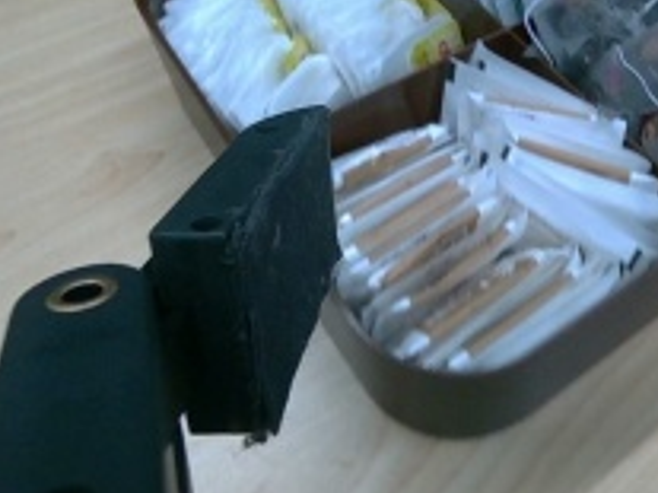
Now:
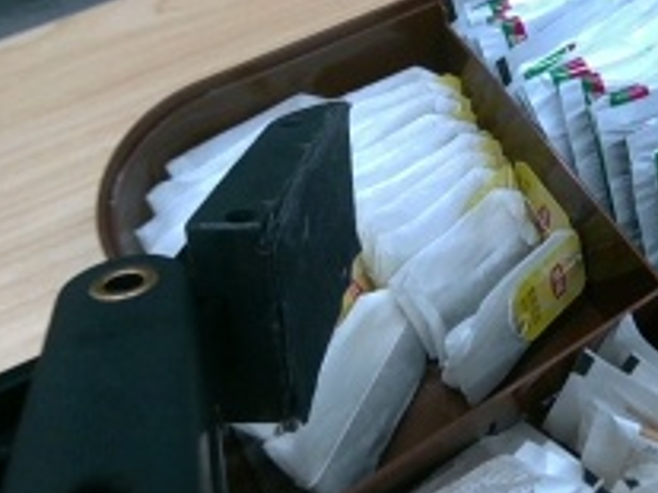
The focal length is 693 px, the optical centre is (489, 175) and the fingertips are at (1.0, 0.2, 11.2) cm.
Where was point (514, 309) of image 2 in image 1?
[412, 62]
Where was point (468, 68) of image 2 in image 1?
out of view
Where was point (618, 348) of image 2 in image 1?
[473, 58]
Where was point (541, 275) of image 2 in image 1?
[431, 44]
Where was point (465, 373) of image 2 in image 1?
[376, 90]
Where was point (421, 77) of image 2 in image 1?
out of view
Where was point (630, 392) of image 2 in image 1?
[480, 83]
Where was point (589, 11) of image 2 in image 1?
out of view
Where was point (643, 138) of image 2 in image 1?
out of view
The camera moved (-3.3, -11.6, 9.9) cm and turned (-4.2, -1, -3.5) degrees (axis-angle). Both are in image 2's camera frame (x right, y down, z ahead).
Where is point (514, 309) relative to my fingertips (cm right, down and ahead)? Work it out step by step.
Match in image 1: (412, 62)
Lens distortion: small
With the camera's turn undone = (412, 62) rotated by (4.2, 1, 3.5) degrees = (432, 5)
Parallax in y = 5 - 309 = -304 px
Pixels from centre = 5 - 175 = -170 px
Depth = (focal length * move down - pixels from centre * move ahead) / parallax = (693 * (-11.6) - (-170) * 9.9) / (-304) = (-8038.8 - (-1683)) / (-304) = -6355.8 / (-304) = 20.9 cm
Right of the camera = (x - centre x) * depth / focal length = (514 - 489) * 20.9 / 693 = 0.8 cm
Down from the camera = (y - centre y) * depth / focal length = (309 - 175) * 20.9 / 693 = 4.0 cm
From the fingertips = (right, down, depth) - fingertips = (0.8, 4.0, 20.9) - (1.0, 0.2, 11.2) = (-0.2, 3.8, 9.7) cm
Would the fingertips close on that exact spot? no
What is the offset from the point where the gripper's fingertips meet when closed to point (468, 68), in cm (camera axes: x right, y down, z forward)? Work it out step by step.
Match in image 1: out of view, so can't triangulate
Estimated depth: about 24.6 cm
Right of the camera = (x - centre x) * depth / focal length = (468 - 489) * 24.6 / 693 = -0.7 cm
Down from the camera = (y - centre y) * depth / focal length = (68 - 175) * 24.6 / 693 = -3.8 cm
From the fingertips = (right, down, depth) - fingertips = (-0.7, -3.8, 24.6) - (1.0, 0.2, 11.2) = (-1.7, -4.0, 13.4) cm
Would the fingertips close on that exact spot? no
